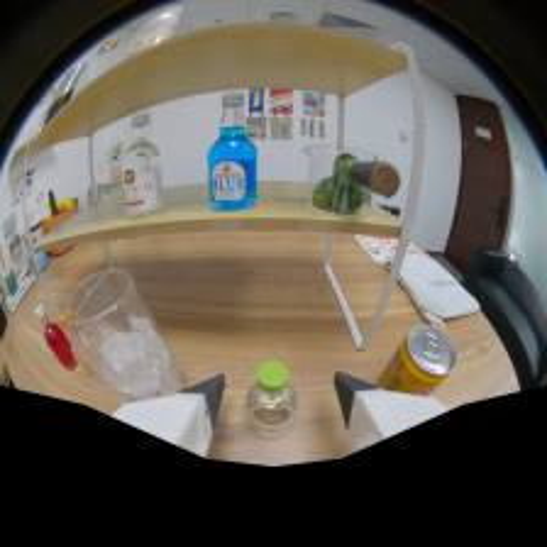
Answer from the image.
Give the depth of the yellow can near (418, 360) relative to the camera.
11.6 cm.
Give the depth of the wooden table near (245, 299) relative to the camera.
32.0 cm.
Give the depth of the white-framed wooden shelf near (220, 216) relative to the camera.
15.0 cm.
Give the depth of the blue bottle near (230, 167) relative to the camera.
13.8 cm.
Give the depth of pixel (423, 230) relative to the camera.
208.8 cm.
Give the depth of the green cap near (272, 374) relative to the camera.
10.8 cm.
